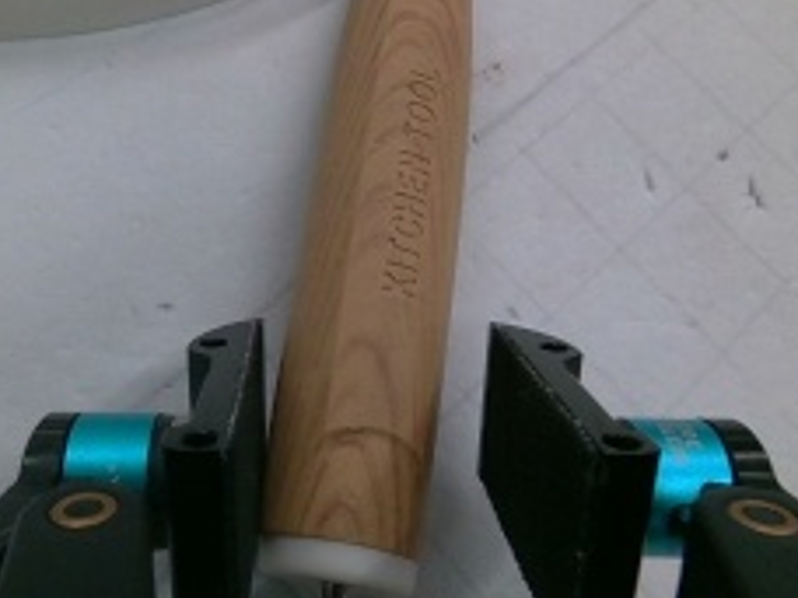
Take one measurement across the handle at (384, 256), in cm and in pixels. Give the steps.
Physical size ~ 1.8 cm
Edge pixels: (305, 245), (454, 266)
Size in the image = sqrt((454 - 305)**2 + (266 - 245)**2) = 150 px
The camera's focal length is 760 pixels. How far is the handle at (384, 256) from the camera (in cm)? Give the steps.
Distance = focal length * physical size / size in the image = 760 * 1.8 / 150 = 9.1 cm
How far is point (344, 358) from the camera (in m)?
0.086
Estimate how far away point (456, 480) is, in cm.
11.1
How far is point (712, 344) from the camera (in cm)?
12.4
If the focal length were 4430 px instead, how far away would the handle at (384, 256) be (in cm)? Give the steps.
Distance = focal length * physical size / size in the image = 4430 * 1.8 / 150 = 53.2 cm
